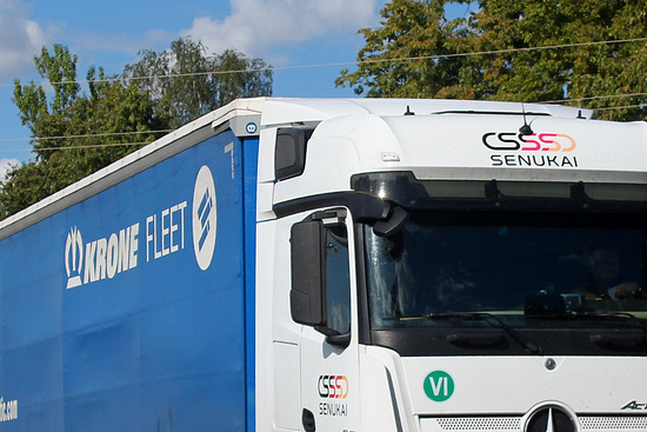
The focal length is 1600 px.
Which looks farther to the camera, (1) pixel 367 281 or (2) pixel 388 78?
(2) pixel 388 78

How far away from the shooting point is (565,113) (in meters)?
11.5

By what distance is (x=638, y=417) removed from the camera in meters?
10.1

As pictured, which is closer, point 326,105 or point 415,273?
point 415,273

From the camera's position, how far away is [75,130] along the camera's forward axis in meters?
66.4

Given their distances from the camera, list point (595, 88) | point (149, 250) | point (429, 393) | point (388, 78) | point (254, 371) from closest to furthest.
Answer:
point (429, 393)
point (254, 371)
point (149, 250)
point (595, 88)
point (388, 78)

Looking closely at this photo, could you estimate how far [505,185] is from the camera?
34.3 feet

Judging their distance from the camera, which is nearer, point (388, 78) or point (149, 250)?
point (149, 250)

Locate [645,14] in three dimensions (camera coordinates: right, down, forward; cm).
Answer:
(719, -449, 3578)

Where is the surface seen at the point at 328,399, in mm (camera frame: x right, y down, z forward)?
(34, 1205, 10476)

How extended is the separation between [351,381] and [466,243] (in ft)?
3.78

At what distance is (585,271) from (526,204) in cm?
58

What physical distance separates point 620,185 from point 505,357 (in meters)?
1.56

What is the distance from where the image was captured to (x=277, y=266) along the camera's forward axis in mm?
11560

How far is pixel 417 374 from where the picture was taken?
388 inches

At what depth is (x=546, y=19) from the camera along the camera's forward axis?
40.5 metres

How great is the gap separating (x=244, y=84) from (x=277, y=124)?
184 feet

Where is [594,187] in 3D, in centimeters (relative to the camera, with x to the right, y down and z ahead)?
(180, -19, 1061)

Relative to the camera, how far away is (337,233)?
10.4m

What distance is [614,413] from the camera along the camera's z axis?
33.0 feet

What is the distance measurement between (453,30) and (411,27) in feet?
3.98

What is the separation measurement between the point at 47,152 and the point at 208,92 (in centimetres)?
721

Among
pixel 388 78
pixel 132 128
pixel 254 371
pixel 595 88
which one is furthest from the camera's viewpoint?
pixel 132 128
